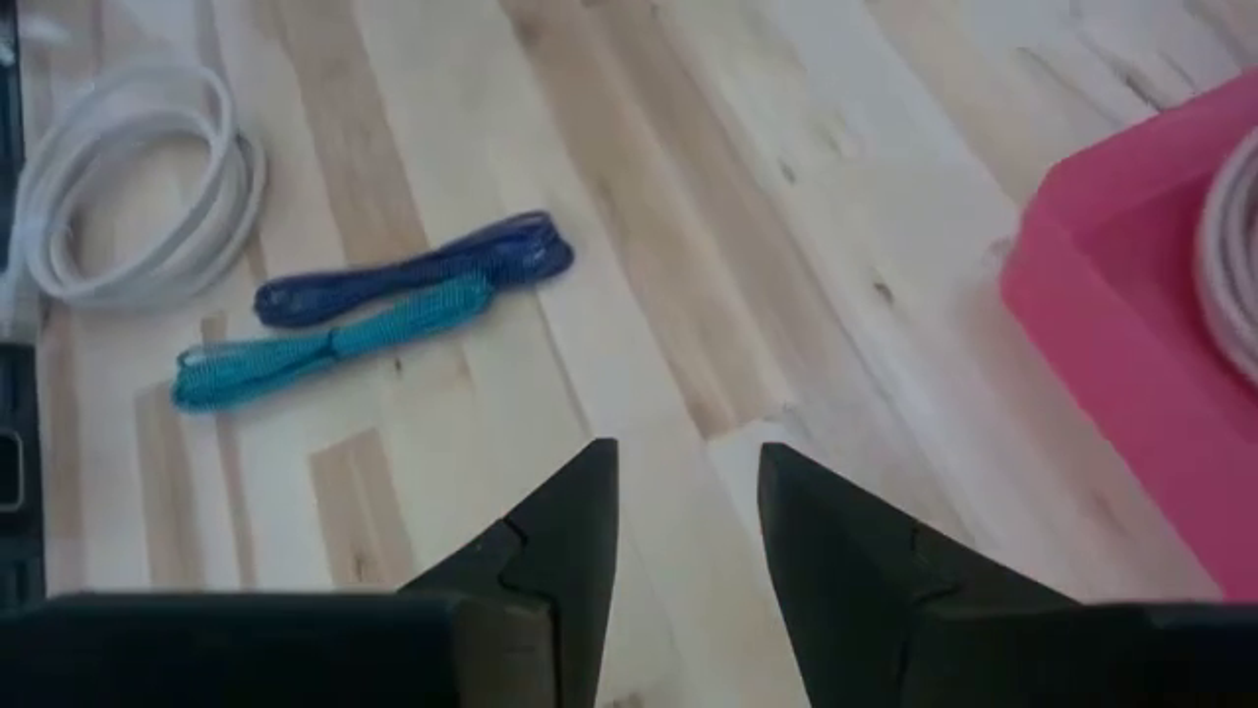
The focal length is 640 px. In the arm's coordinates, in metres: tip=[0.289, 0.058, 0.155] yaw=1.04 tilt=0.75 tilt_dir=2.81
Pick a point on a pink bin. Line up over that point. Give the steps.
Pink bin: at (1176, 402)
Where the gripper would land: (730, 548)
Offset right in the picture ≈ 0.147 m
Offset up in the picture ≈ 0.040 m
Picture right, in the arm's axes = (cos(yaw), sin(yaw)) = (cos(1.04), sin(1.04)) = (0.506, 0.862)
Picture up, in the arm's axes = (-sin(yaw), cos(yaw)) = (-0.862, 0.506)
Move = offset right * picture right + offset up * picture up = 0.147 * (0.506, 0.862) + 0.040 * (-0.862, 0.506) = (0.040, 0.147) m
New position = tip + move = (0.289, 0.058) + (0.040, 0.147) = (0.329, 0.205) m
Length of the move = sqrt(0.040^2 + 0.147^2) = 0.152 m
Lined up to begin with (within 0.02 m)? 0.152 >= 0.02, so no
